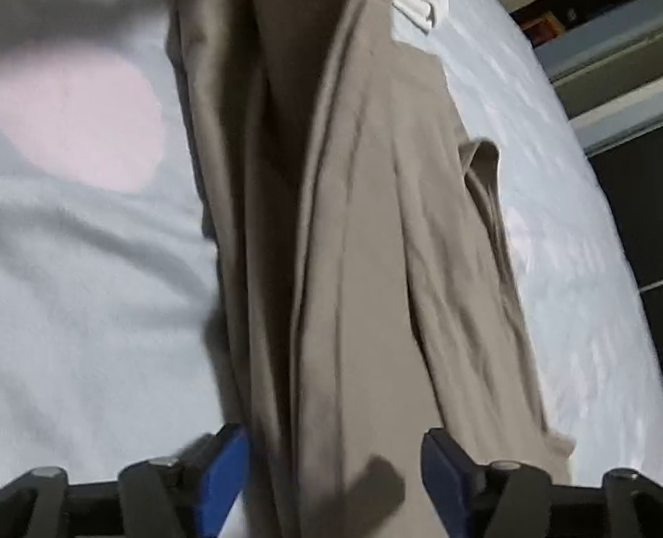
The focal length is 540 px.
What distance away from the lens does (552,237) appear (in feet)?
2.173

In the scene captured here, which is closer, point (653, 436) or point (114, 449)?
point (114, 449)

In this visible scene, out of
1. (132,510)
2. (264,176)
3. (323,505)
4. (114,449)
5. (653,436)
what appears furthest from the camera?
(653,436)

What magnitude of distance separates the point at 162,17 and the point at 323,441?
192 millimetres

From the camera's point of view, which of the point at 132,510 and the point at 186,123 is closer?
the point at 132,510

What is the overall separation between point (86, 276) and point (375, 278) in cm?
14.4

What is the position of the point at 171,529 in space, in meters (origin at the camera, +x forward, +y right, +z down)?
(0.069, -0.023, 0.037)

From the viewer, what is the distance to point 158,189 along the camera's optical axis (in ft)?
0.602

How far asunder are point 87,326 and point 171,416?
3.7cm

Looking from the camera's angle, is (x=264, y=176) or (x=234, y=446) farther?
(x=264, y=176)

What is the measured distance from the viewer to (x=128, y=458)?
139mm

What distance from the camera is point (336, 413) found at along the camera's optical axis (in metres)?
0.175

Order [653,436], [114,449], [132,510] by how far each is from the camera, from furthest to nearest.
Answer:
[653,436]
[114,449]
[132,510]

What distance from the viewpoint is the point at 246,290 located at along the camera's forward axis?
7.48 inches

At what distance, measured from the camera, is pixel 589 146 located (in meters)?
2.323

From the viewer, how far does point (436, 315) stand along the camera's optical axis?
0.948 feet

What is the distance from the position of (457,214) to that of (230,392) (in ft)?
0.685

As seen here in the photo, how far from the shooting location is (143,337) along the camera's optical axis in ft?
0.521

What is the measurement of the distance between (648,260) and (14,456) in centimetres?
257.1

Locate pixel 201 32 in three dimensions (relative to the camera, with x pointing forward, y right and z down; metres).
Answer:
(0.216, -0.056, -0.104)

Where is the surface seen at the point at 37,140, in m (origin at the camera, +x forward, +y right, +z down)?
(0.150, -0.092, -0.042)

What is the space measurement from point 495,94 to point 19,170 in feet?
2.259

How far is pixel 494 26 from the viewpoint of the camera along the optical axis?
1.053 meters
